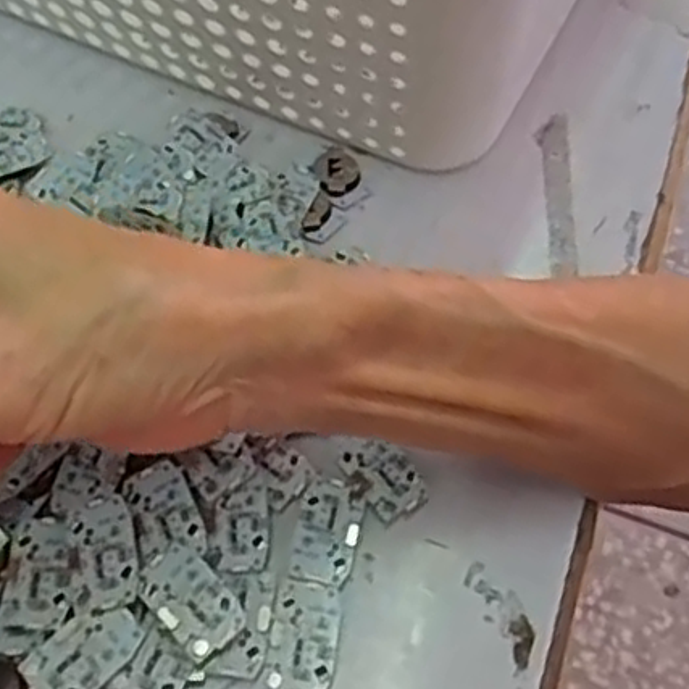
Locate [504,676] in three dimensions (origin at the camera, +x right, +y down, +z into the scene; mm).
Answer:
(42, 86, 275)

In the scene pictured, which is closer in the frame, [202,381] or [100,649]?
[202,381]

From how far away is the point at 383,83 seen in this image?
318 mm

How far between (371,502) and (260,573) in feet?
0.12

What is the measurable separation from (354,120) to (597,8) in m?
0.14

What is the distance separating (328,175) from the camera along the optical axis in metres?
0.35

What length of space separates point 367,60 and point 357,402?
0.12 m

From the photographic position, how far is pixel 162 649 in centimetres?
26.9

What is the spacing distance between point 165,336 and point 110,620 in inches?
3.64

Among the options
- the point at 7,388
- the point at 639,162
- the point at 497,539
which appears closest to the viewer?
the point at 7,388

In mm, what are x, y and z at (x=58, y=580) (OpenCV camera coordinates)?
(-76, 61, 275)

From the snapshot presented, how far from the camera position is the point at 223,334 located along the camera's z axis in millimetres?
220

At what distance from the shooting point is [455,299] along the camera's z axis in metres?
0.25

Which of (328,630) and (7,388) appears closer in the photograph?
(7,388)

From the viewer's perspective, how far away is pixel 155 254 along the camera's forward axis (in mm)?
221

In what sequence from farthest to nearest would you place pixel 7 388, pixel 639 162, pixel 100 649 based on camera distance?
1. pixel 639 162
2. pixel 100 649
3. pixel 7 388

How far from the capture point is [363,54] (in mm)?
308

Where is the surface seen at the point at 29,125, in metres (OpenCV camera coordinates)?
(-0.118, -0.082, 0.362)

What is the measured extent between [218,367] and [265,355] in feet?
0.04

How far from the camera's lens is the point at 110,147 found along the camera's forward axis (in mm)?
359

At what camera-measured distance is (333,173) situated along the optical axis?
1.157 ft

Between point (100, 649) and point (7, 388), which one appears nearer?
point (7, 388)

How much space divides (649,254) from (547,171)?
0.05 metres
